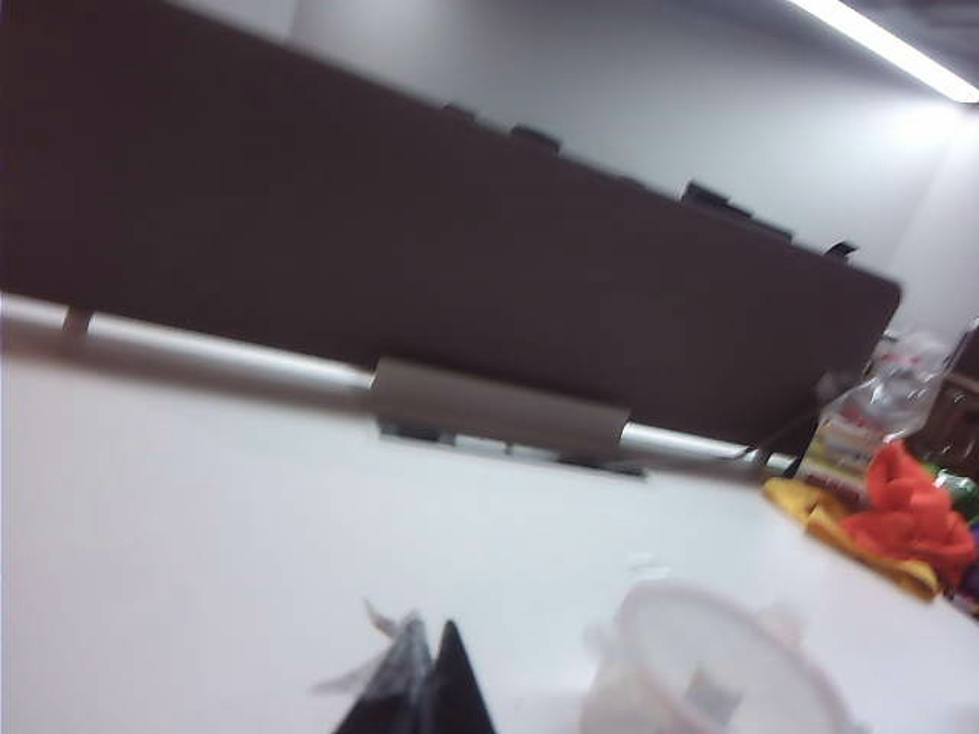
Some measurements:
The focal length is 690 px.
Shift the hand to face the lidded box at (719, 673): how much over and up or down? Answer in a sentence.
15.2 centimetres right and 32.6 centimetres down should do it.
how far till the fingertips are even with the lidded box at (719, 673)
Tell me briefly.
Something like 24.7 centimetres.
